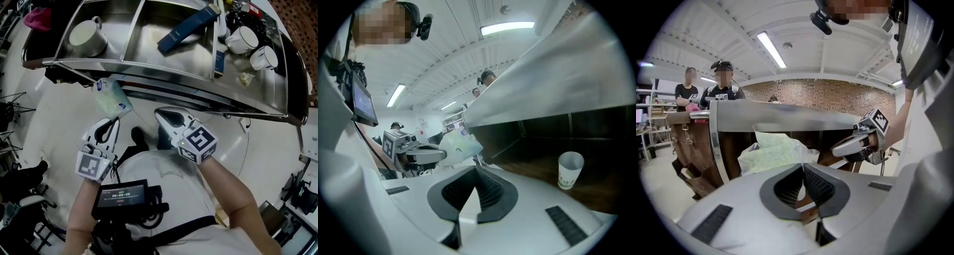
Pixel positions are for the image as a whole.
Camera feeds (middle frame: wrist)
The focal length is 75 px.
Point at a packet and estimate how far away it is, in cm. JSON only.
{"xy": [461, 145], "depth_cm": 19.8}
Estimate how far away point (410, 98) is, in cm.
268.5
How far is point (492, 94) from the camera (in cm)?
13.0
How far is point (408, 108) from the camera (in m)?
3.153
